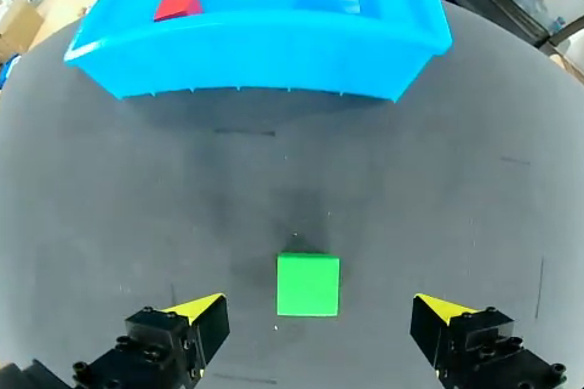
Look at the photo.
Prompt: Can you estimate how wide the green cube actually is?
Response: 2.9 centimetres

